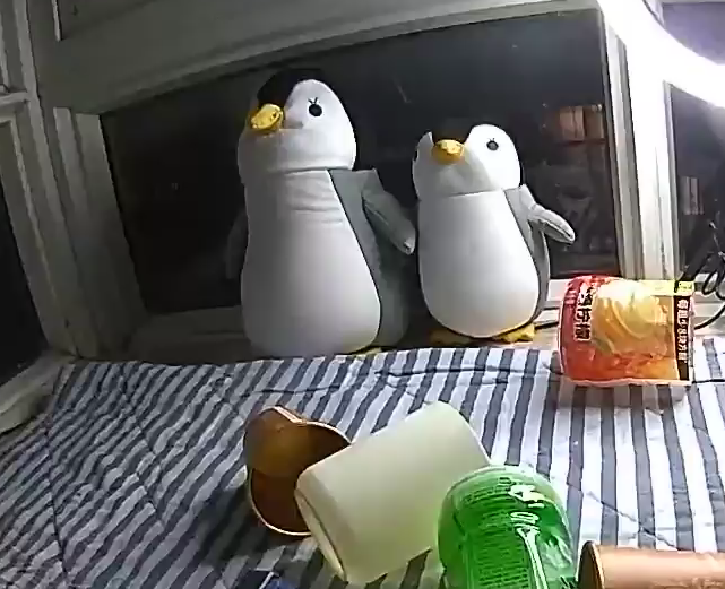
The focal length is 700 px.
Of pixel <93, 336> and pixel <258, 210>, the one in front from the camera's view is pixel <258, 210>.
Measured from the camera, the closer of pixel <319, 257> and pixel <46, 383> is pixel <319, 257>.
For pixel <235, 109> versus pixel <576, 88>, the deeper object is pixel <235, 109>.
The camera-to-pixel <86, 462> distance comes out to 599 mm.
